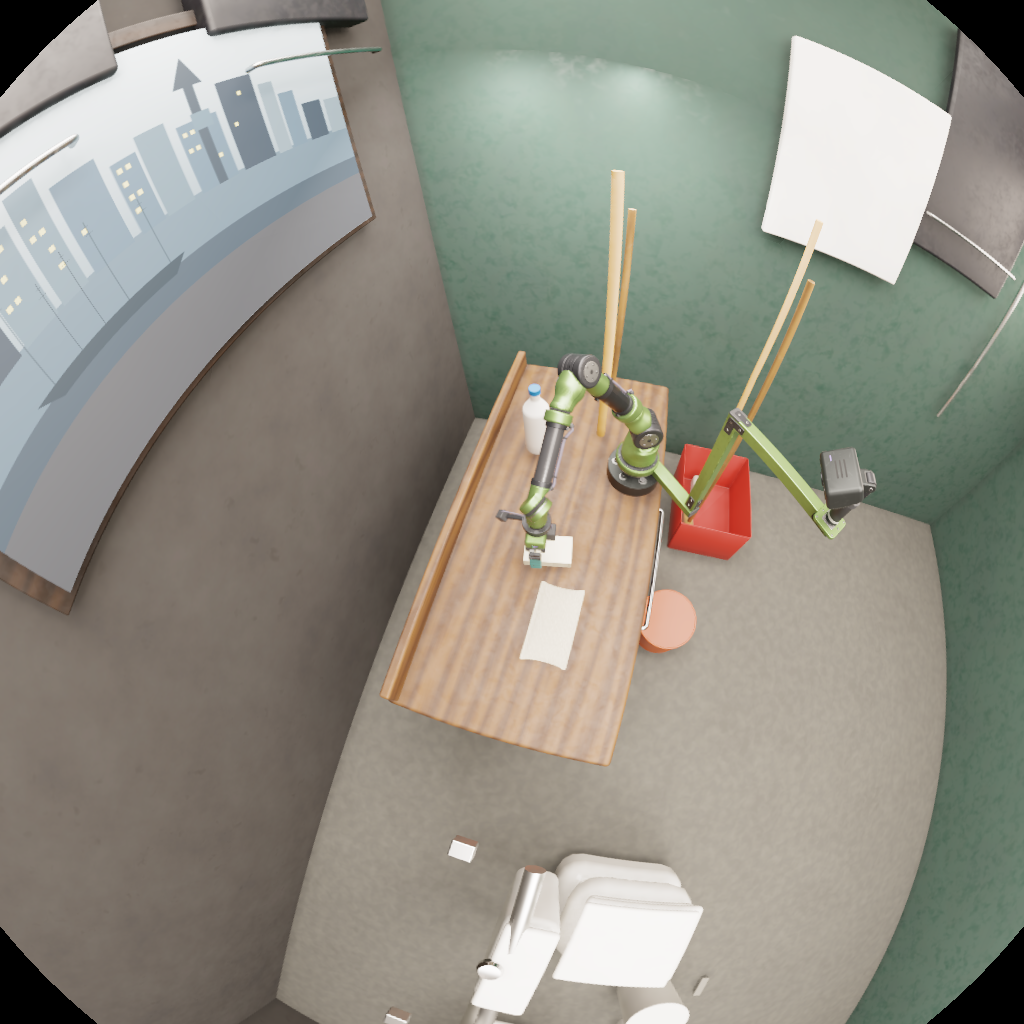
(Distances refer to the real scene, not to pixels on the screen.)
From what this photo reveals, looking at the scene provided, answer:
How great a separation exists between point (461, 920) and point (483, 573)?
1.657m

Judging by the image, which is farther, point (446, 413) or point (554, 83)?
point (446, 413)

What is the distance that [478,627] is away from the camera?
101.8cm

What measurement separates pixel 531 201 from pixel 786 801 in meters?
2.804

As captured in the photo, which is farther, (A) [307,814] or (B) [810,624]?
(B) [810,624]

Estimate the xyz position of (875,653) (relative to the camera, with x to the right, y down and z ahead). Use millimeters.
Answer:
(2009, 782, 1438)

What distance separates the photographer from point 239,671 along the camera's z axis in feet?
3.000

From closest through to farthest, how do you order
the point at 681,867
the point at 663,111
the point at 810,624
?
the point at 663,111
the point at 681,867
the point at 810,624

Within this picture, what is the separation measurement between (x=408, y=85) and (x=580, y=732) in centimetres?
213.3

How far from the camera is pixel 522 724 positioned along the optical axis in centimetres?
88.2

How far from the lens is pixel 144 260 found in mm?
384

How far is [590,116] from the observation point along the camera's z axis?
32.34 inches

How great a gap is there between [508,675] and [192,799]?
1061 mm

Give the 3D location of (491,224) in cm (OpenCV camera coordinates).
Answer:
(-8.2, -115.5, 130.4)

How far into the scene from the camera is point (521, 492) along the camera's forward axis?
1212 millimetres

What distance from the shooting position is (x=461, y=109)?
2.864 ft

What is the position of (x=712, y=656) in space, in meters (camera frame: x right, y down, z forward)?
(0.938, 0.676, 1.611)

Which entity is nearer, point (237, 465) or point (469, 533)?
point (237, 465)

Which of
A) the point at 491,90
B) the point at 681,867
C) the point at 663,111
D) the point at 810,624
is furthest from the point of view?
the point at 810,624

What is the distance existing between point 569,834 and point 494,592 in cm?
121.3

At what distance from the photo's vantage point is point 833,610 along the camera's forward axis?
160.8 centimetres

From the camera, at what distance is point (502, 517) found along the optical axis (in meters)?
0.946

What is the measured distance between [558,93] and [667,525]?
6.503 feet
